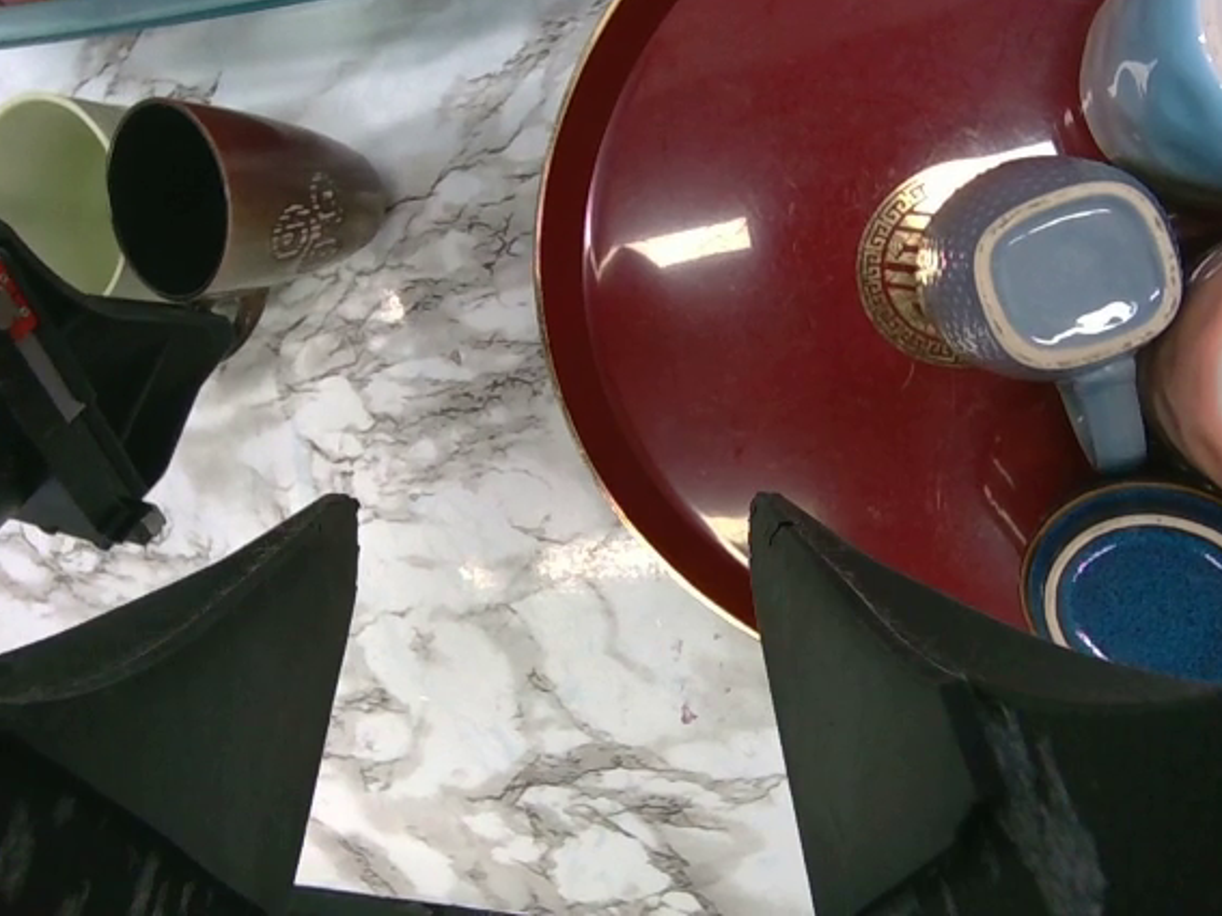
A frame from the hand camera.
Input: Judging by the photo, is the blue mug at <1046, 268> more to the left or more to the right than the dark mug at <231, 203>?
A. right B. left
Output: A
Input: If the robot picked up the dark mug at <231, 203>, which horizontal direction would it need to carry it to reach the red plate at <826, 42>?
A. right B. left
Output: A
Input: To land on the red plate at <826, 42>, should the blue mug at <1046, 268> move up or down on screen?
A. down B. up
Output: B
